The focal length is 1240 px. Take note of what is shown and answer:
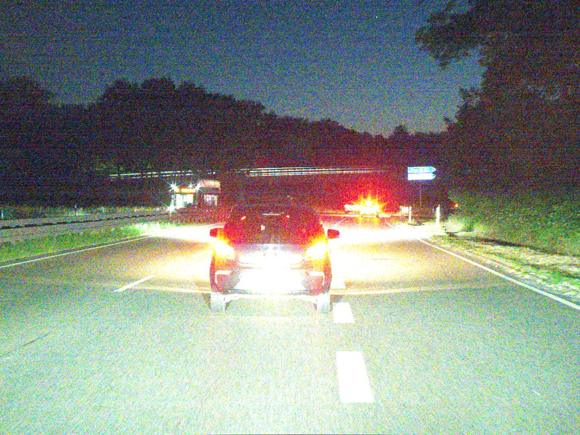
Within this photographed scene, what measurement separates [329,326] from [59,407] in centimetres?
643

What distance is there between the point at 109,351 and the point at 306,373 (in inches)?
95.3

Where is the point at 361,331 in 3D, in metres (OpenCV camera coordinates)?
(0.85, 1.35, 14.82)

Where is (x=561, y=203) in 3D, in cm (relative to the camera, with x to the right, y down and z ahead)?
(899, -46, 4108)

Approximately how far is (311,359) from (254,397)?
7.85 ft

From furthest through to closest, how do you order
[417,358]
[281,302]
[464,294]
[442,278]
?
[442,278] > [464,294] > [281,302] > [417,358]

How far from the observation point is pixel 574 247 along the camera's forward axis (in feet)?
107

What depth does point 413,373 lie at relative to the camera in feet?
36.8

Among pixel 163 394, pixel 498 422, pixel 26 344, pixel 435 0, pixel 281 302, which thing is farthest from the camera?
pixel 435 0

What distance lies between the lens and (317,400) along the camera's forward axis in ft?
31.8

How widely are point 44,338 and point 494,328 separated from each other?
537 centimetres

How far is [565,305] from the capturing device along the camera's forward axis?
18.3m

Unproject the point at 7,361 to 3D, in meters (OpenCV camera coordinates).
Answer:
(-2.70, 1.37, 11.89)

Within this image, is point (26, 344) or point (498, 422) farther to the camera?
point (26, 344)

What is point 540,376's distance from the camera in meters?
11.0

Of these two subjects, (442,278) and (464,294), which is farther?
(442,278)

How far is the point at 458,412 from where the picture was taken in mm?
9160

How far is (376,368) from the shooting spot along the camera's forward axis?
11.5 metres

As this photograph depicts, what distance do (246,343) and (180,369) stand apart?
2.25m

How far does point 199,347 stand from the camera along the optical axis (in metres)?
13.1

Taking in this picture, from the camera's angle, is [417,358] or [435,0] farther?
[435,0]

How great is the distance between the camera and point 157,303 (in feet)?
59.8

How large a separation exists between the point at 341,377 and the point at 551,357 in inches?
99.0
